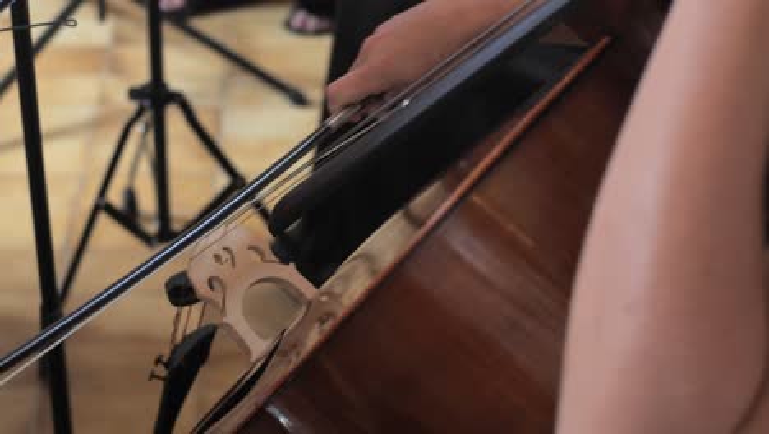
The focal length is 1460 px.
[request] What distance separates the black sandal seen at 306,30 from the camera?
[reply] around 308 cm
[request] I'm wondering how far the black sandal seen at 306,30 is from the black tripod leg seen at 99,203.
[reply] around 84 cm
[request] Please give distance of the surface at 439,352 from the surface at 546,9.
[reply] around 41 cm
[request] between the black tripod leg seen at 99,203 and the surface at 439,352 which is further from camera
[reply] the black tripod leg seen at 99,203
